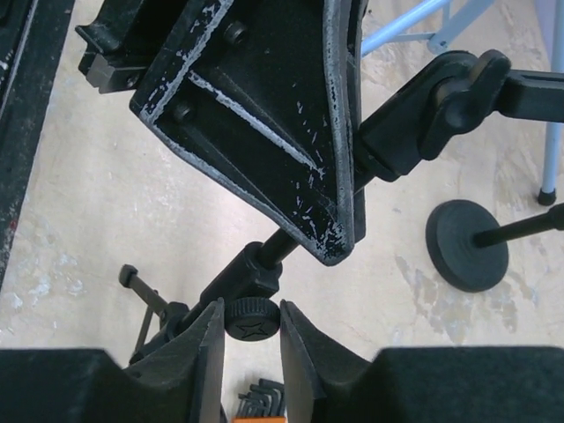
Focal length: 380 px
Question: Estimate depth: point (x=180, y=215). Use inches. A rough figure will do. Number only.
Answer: 14

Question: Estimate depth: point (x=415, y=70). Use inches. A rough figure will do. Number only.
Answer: 21

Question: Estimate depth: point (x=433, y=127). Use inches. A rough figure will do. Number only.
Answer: 4

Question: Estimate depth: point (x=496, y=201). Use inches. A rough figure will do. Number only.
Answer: 20

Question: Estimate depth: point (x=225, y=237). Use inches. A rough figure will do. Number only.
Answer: 14

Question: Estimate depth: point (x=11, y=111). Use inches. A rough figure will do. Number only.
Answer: 13

